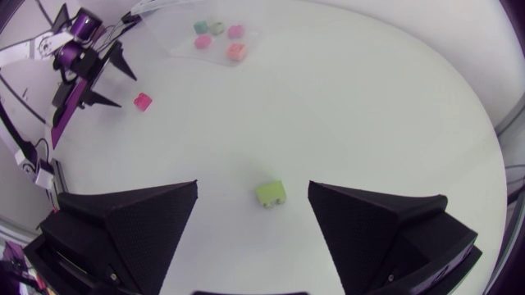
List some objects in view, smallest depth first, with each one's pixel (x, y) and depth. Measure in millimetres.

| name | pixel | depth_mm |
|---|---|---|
| light green toy block | [268, 194] | 201 |
| teal toy block | [216, 29] | 286 |
| teal toy block | [200, 27] | 294 |
| clear plastic bag | [222, 32] | 303 |
| pink toy block | [237, 31] | 323 |
| pink toy block | [143, 101] | 339 |
| pink toy block | [203, 42] | 345 |
| pink toy block | [235, 52] | 345 |

